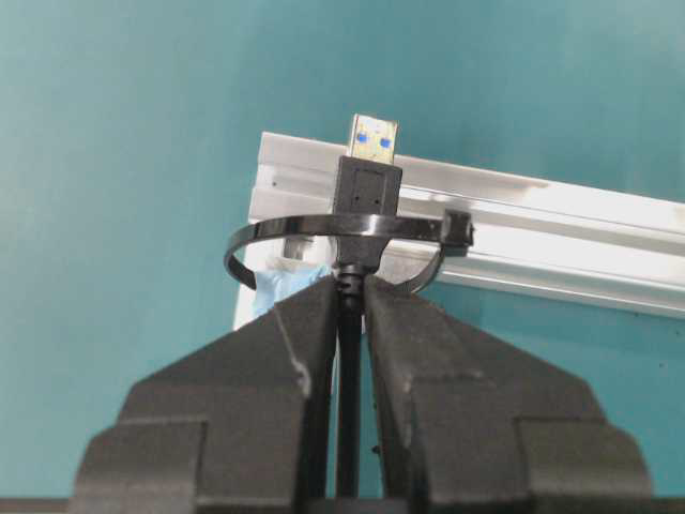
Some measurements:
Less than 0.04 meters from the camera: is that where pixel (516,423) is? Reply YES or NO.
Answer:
NO
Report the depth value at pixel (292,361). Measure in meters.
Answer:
The camera is 0.096 meters from pixel (292,361).
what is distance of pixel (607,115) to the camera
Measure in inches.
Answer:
Around 10.0 inches.
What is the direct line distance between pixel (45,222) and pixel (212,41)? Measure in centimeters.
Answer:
Looks like 8.4 centimeters.
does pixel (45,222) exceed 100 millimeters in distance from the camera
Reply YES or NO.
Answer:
YES
